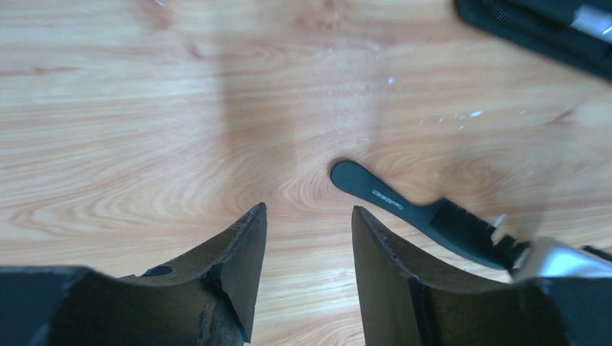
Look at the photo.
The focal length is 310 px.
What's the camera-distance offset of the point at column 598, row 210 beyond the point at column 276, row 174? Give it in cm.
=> 7.5 cm
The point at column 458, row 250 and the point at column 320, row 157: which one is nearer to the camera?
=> the point at column 320, row 157
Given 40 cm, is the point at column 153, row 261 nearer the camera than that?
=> yes
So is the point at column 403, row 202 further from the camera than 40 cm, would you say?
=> no
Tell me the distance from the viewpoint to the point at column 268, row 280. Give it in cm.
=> 23.6 cm
